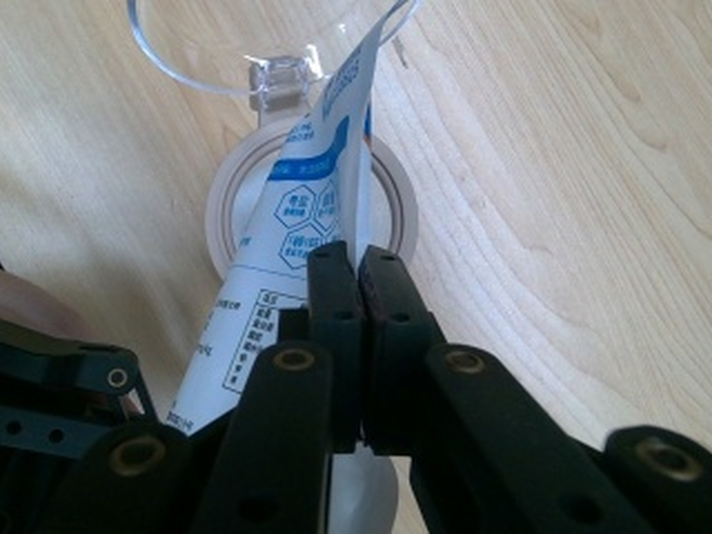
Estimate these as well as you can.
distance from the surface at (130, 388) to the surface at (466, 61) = 254 millimetres
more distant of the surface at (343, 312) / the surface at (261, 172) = the surface at (261, 172)
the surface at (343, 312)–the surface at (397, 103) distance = 221 millimetres
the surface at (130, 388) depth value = 123 millimetres
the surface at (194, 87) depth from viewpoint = 258 millimetres
